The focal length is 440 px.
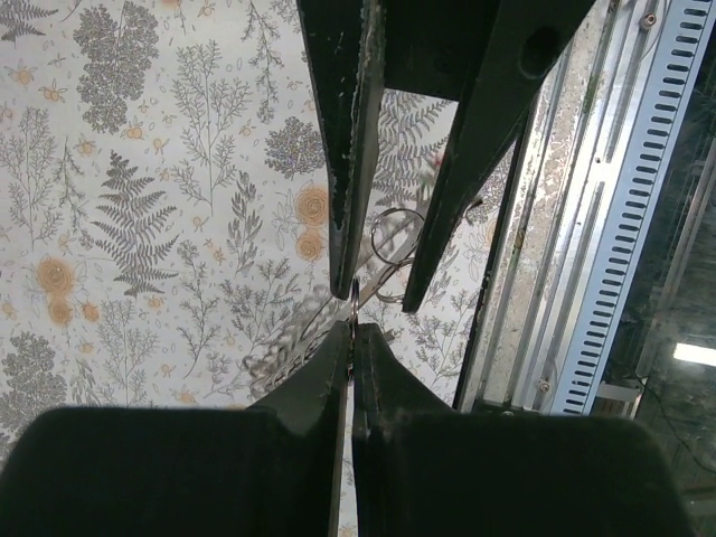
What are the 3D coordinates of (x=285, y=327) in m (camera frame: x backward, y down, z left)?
(-0.471, 0.057, 0.081)

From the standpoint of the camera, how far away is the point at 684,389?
28.30 inches

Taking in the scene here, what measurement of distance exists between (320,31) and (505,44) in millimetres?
41

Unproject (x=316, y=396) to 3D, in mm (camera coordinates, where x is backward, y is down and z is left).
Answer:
(-81, 23, 8)

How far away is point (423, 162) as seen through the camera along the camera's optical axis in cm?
42.1

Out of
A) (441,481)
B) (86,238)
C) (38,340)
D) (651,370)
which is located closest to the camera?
(441,481)

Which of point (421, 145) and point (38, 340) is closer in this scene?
point (421, 145)

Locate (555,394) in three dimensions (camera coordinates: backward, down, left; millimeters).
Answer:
(-452, 125, -203)

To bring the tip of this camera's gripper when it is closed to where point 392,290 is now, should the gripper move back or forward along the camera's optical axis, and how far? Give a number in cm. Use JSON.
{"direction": "forward", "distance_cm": 30.1}

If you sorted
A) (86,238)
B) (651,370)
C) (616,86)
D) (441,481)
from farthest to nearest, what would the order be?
(651,370)
(86,238)
(616,86)
(441,481)

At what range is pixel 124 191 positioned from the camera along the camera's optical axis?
0.460m

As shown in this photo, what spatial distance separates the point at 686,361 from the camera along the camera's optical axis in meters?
0.707

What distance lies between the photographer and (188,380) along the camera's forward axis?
0.497 m

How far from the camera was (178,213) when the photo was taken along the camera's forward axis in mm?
458

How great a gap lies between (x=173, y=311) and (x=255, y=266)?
0.362 ft

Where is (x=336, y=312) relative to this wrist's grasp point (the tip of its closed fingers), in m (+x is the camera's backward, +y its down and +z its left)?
(-0.313, 0.022, 0.022)

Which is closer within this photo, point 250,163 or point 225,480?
point 225,480

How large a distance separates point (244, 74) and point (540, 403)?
450 mm

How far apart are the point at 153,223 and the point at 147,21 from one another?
19.8 cm

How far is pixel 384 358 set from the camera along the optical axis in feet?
0.341

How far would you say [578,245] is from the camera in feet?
1.376

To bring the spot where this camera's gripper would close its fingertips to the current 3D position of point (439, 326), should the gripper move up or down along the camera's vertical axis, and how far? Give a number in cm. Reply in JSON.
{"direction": "down", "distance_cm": 3.5}

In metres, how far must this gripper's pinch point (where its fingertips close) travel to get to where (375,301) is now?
0.305

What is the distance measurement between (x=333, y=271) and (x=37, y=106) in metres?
0.492

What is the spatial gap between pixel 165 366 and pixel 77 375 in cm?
11.4

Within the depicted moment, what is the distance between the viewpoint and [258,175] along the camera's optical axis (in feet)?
1.447

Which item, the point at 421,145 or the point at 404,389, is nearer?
the point at 404,389
